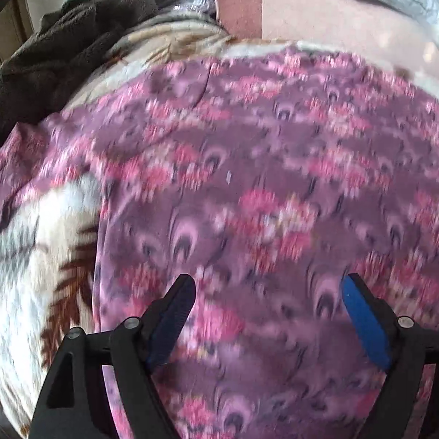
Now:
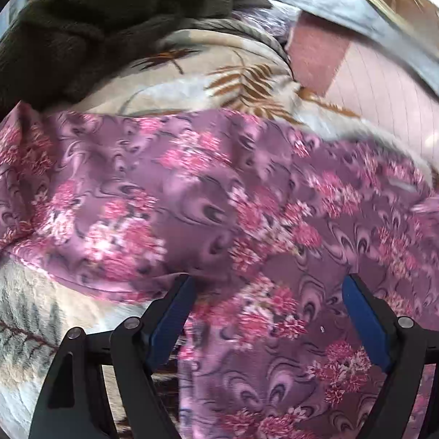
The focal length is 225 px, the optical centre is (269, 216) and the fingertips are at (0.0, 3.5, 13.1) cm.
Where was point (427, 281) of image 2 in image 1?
[396, 142]
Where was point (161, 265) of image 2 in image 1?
[93, 153]
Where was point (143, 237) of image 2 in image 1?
[85, 143]
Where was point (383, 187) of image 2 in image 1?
[310, 73]
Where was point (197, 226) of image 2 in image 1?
[119, 127]
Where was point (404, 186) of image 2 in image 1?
[340, 69]
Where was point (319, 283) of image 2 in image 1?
[227, 141]
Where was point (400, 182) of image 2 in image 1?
[336, 67]
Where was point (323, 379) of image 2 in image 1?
[239, 231]
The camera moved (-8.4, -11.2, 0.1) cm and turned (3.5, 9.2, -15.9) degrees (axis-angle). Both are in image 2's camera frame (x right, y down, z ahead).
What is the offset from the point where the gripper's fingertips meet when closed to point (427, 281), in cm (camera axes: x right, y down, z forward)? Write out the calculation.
Match in image 1: (396, 142)
Lens distortion: too large to triangulate
Depth by eye: about 22.0 cm
Right of the camera: about 19.7 cm
Down from the camera: about 8.1 cm
Offset = (right, down, depth) - fingertips = (19.7, 8.1, 22.0) - (0.0, 3.5, 13.1) = (19.7, 4.6, 8.9) cm
Between the fingers? no
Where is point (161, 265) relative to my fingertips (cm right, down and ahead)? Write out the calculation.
Match in image 1: (93, 153)
Lens distortion: too large to triangulate
Depth by eye: about 11.6 cm
Right of the camera: about -6.2 cm
Down from the camera: about 2.8 cm
Offset = (right, down, depth) - fingertips = (-6.2, 2.8, 11.6) - (0.0, 3.5, 13.1) = (-6.2, -0.7, -1.5) cm
Between the fingers? no
